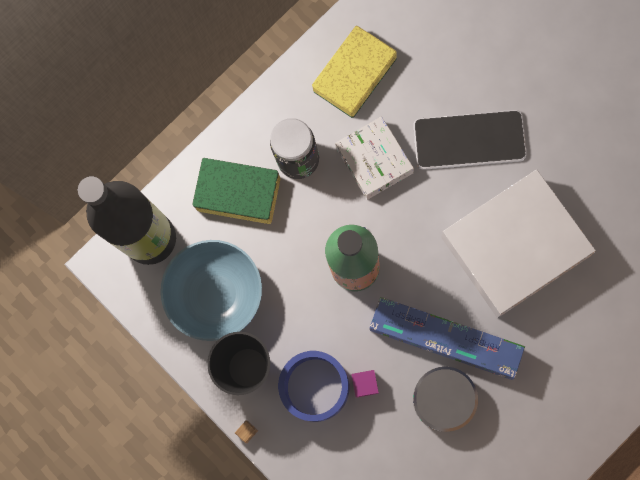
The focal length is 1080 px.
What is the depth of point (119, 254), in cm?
151.9
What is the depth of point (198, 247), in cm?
147.4
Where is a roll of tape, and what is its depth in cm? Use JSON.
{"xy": [291, 368], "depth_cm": 143.8}
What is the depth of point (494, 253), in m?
1.435
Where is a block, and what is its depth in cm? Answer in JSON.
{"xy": [246, 431], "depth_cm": 144.2}
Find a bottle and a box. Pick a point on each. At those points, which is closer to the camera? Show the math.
Bottle: at (353, 257), depth ≈ 132.4 cm
Box: at (374, 158), depth ≈ 149.0 cm
Comparison: 132.4 < 149.0
Answer: bottle
